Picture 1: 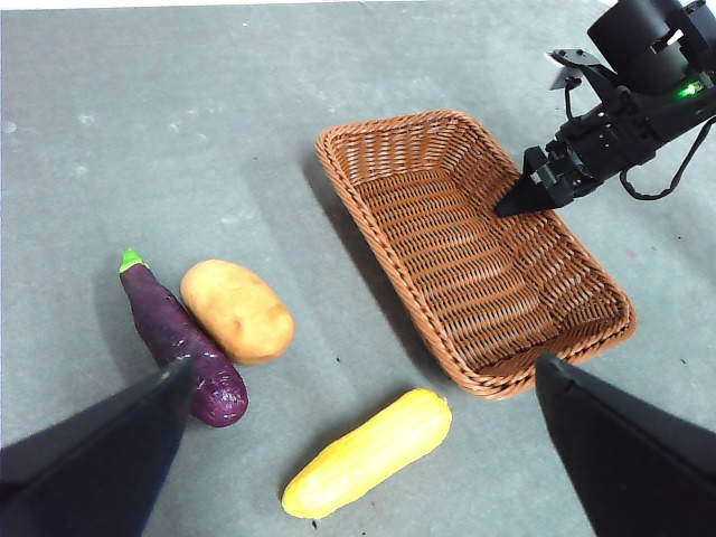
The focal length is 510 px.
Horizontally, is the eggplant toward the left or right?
Left.

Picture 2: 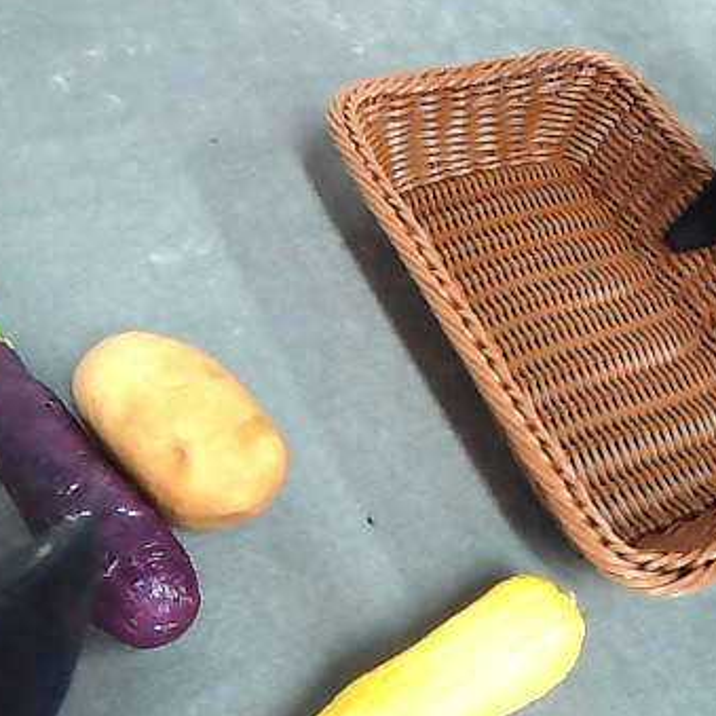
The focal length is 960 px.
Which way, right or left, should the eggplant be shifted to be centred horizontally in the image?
Right.

